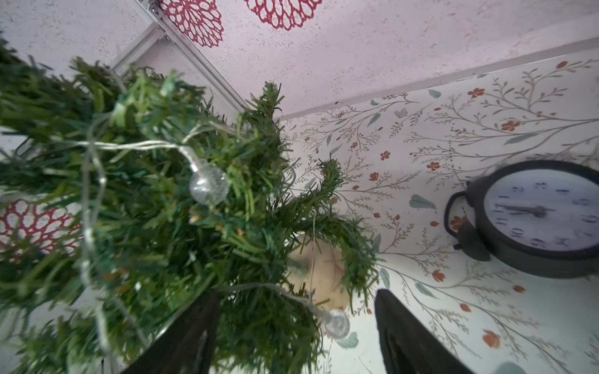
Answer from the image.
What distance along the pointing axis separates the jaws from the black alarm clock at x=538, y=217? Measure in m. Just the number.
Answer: 0.085
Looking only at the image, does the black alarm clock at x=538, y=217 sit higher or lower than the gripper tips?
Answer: Higher.
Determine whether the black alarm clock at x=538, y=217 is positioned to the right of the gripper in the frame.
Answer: Yes.
